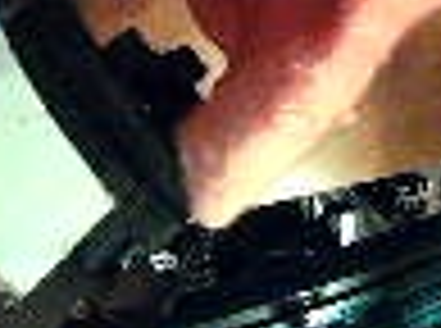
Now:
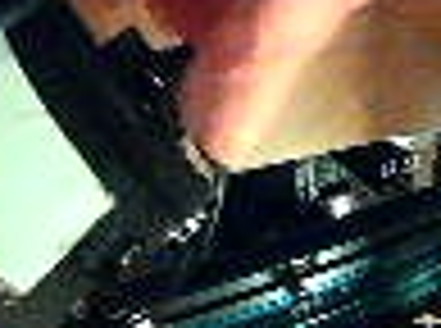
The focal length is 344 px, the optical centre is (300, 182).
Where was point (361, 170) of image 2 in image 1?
[372, 195]
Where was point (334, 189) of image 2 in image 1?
[339, 207]
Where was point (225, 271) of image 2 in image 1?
[229, 303]
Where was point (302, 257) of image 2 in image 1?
[309, 289]
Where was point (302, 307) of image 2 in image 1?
out of view
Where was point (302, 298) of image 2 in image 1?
out of view
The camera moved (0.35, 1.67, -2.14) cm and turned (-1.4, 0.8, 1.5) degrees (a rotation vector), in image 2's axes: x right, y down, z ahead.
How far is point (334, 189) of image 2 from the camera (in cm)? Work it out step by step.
In image 1: (339, 207)
Lens distortion: small
Without the rotation = (339, 207) rotated by (1.4, -0.8, -1.5) degrees = (335, 198)
Shift in y = 198 - 189 = 9 px, too small to triangulate
Depth ≈ 77.5 cm
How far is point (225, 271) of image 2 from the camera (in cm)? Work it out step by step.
In image 1: (229, 303)
Lens distortion: too large to triangulate
Depth ≈ 31.1 cm
